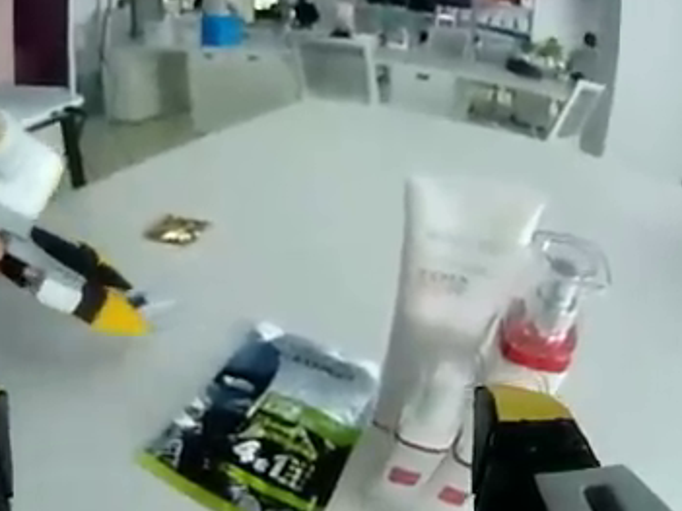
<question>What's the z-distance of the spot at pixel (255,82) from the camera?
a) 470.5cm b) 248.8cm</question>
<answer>b</answer>
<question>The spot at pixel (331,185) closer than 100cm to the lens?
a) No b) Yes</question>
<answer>b</answer>
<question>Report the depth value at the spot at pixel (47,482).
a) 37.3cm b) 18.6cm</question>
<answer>b</answer>
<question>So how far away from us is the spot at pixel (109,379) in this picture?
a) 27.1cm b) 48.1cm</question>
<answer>a</answer>
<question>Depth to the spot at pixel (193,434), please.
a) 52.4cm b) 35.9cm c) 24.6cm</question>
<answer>c</answer>
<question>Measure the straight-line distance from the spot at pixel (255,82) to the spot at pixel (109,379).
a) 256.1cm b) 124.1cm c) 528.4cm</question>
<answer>a</answer>
